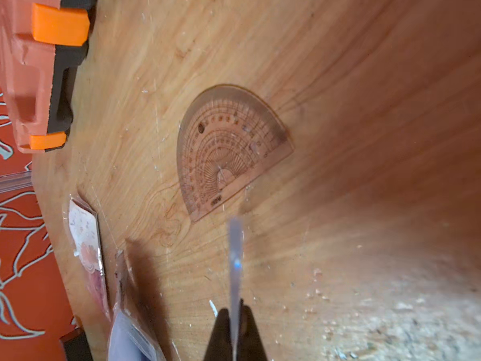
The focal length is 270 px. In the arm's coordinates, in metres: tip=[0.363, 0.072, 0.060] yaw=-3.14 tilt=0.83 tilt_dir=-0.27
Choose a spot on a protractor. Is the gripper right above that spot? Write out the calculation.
Protractor: at (229, 150)
Going straight down, the gripper lands at: (306, 268)
Offset right in the picture ≈ -0.050 m
Offset up in the picture ≈ 0.045 m
Picture right, in the arm's axes = (cos(yaw), sin(yaw)) = (cos(-3.14), sin(-3.14)) = (-1.000, -0.002)
Picture up, in the arm's axes = (-sin(yaw), cos(yaw)) = (0.002, -1.000)
Move = offset right · picture right + offset up · picture up = -0.050 · (-1.000, -0.002) + 0.045 · (0.002, -1.000) = (0.050, -0.045) m
Target = tip + move = (0.363, 0.072) + (0.050, -0.045) = (0.413, 0.027) m
Distance to move = √(0.050² + (-0.045)²) = 0.067 m
Lined up (within 0.02 m)? 0.067 ≥ 0.02, so no
